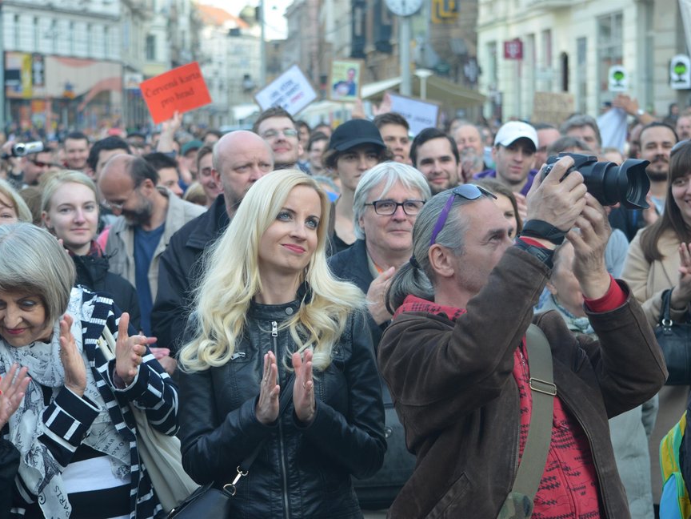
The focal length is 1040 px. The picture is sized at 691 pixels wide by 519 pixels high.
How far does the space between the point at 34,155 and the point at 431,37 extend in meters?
36.8

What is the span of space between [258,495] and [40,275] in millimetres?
1121

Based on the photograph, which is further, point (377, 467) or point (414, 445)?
point (377, 467)

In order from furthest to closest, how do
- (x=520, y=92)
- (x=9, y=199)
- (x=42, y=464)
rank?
(x=520, y=92) > (x=9, y=199) > (x=42, y=464)

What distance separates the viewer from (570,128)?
31.0ft

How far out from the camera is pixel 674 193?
5.60 meters

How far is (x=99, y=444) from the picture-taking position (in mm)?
3784

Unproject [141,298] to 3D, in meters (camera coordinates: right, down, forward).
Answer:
(-1.36, 0.26, 6.90)

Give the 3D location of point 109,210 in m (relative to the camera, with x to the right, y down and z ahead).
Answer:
(-2.16, -0.45, 9.53)

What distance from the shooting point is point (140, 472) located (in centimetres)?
382

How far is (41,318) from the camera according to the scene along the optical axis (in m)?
3.81

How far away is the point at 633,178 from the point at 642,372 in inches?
24.3

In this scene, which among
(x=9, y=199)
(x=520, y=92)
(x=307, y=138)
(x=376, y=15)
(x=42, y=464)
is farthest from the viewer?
(x=376, y=15)

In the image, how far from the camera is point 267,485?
141 inches

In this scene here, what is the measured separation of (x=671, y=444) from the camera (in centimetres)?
370

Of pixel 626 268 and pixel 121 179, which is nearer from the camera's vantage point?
pixel 626 268

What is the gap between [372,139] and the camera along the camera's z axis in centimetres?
658

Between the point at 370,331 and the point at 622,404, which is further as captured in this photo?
the point at 370,331

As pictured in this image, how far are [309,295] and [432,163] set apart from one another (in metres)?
3.54

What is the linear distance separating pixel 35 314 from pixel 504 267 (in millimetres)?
1840

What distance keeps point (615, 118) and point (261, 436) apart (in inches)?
374

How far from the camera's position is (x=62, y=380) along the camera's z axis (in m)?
3.81

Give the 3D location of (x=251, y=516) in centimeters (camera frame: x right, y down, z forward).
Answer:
(-32, 88, 356)
